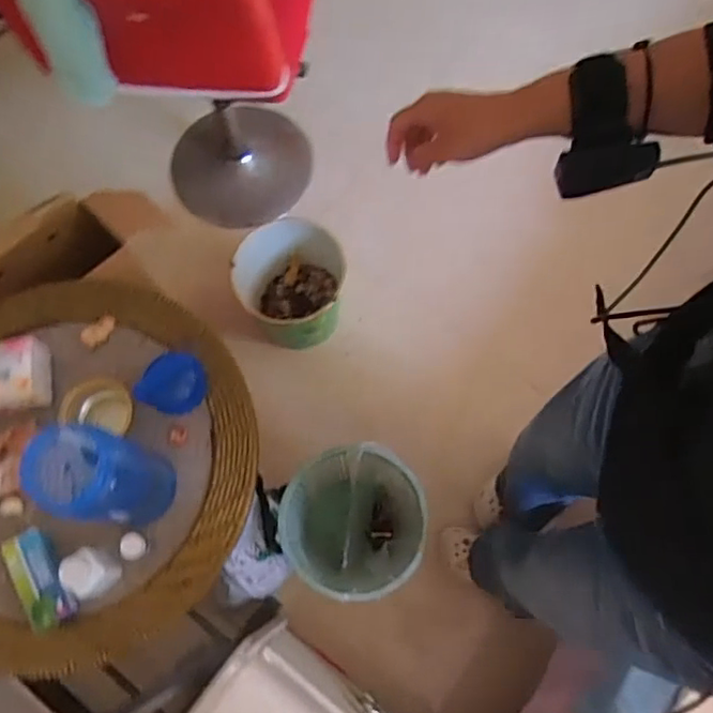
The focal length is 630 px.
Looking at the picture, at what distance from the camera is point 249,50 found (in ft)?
3.232

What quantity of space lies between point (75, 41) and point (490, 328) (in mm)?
1088

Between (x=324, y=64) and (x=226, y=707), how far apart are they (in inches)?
57.40

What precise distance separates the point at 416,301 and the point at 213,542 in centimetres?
90.5

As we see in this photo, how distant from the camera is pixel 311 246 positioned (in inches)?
54.83

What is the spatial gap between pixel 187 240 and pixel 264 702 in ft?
3.899

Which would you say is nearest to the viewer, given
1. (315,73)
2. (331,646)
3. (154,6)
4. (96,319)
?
(154,6)

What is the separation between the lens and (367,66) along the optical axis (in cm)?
174.3

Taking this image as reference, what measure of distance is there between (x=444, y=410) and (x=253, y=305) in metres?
0.558

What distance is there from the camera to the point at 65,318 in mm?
1001

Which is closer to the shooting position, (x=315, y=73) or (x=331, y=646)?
(x=315, y=73)

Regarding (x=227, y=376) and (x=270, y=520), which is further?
(x=270, y=520)

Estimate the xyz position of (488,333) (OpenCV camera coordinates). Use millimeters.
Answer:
(337, -59, 1613)

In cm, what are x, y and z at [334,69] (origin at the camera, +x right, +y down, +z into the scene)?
(-5.8, -75.3, 165.9)

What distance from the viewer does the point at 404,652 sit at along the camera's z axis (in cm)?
212.4

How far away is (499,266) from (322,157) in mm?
585

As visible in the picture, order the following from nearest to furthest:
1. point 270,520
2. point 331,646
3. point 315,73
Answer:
point 270,520 < point 315,73 < point 331,646

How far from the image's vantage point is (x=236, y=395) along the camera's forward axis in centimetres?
92.5

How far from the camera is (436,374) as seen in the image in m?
1.601

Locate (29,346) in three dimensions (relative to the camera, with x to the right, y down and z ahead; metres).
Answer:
(-0.457, -0.014, 0.885)

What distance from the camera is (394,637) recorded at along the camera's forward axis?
2.128 m

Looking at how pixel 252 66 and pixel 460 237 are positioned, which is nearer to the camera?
pixel 252 66

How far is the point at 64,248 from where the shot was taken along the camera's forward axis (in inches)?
46.25
